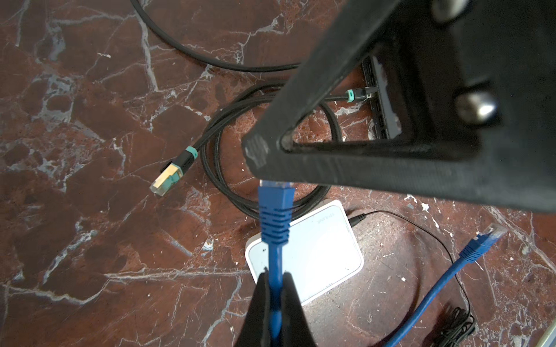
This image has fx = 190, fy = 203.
the spot at pixel [362, 324] distance from the spot at pixel [270, 286] (centimetres)	19.6
estimated depth of the spot at pixel [90, 31] (centimetres)	19.2
point-to-point distance the spot at pixel [79, 194]–the spot at pixel [90, 31] (centimetres)	14.9
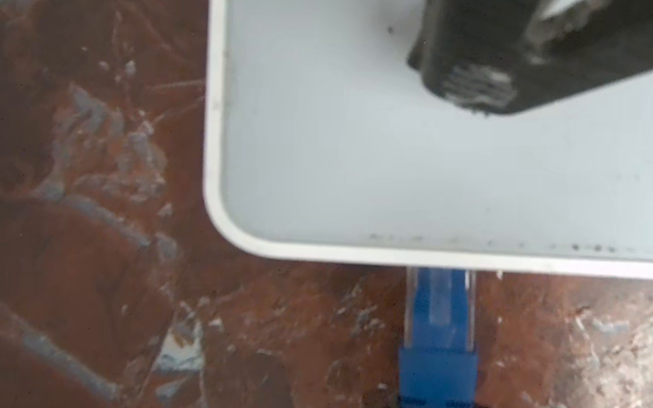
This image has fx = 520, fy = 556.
the spot at pixel [84, 337] distance from the spot at pixel [450, 231] (centimetres)	8.6
estimated depth of the spot at pixel [84, 337] (centimetres)	13.0
point-to-point distance the spot at pixel [258, 353]–the spot at pixel [461, 160] (centimetres)	6.3
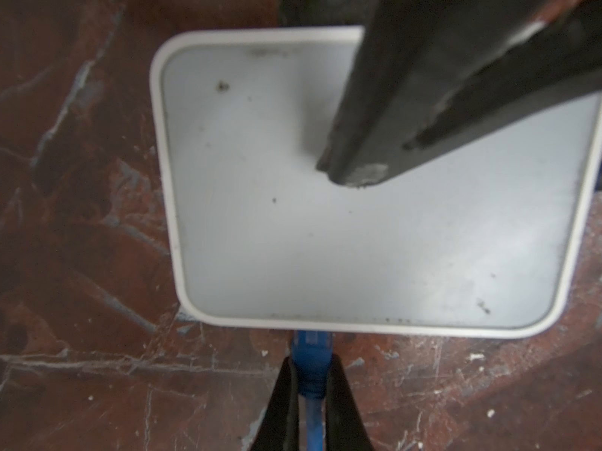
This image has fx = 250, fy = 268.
the spot at pixel [468, 274] distance from the spot at pixel [203, 312] (centimetres)	7.5
estimated depth of the spot at pixel [468, 274] (centimetres)	6.7
point-to-point distance the spot at pixel [442, 206]–the spot at pixel [24, 298] (centimetres)	15.9
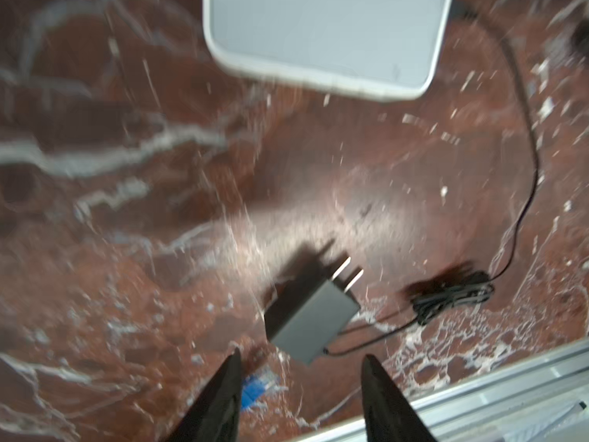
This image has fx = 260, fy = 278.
the spot at pixel [86, 271] distance from the spot at pixel [510, 258] (centimetres)	28.9
estimated depth of the spot at pixel [86, 271] (centimetres)	14.2
point-to-point distance the spot at pixel [477, 418]–the spot at pixel [549, 226] (centimetres)	19.4
